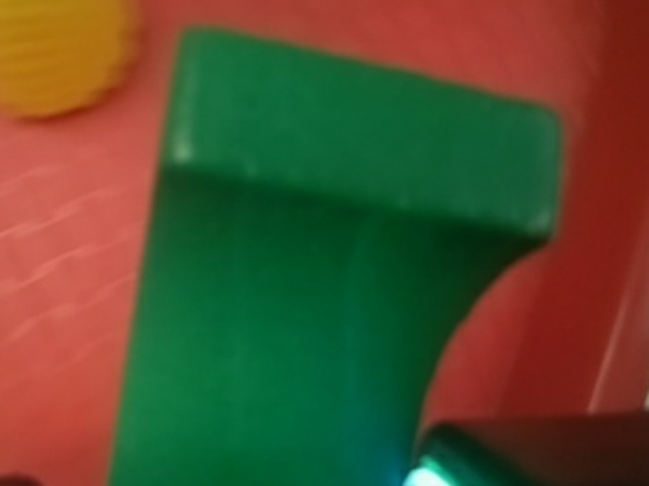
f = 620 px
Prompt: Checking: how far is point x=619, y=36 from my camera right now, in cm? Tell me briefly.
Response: Seen from the camera, point x=619, y=36 lies at a depth of 13.8cm.

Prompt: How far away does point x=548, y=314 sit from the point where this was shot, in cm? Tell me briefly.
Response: Measured from the camera, point x=548, y=314 is 12.6cm away.

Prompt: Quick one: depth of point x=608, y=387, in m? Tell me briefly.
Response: The range from the camera to point x=608, y=387 is 0.113m.

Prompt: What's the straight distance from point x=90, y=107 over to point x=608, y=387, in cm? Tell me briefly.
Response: Point x=90, y=107 and point x=608, y=387 sit about 10.8cm from each other.

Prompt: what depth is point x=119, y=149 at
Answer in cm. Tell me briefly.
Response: The z-distance from the camera to point x=119, y=149 is 11.7cm.

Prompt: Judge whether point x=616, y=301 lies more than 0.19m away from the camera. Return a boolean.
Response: false

